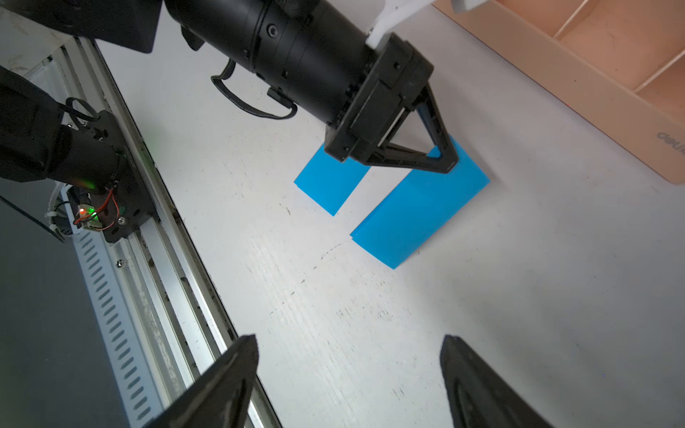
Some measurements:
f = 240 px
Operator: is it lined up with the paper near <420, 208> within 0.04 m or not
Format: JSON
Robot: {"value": false}
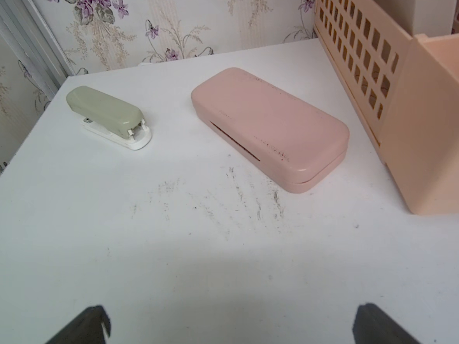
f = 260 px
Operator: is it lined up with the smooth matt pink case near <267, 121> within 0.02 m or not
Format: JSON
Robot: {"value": false}
